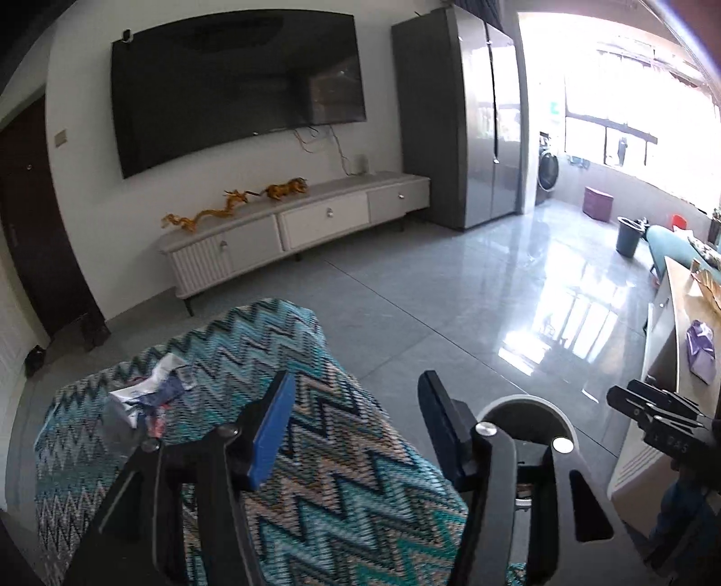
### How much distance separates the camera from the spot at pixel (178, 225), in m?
1.25 meters

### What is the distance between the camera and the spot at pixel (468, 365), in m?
0.92 meters

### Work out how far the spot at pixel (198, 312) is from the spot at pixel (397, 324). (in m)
1.06 meters

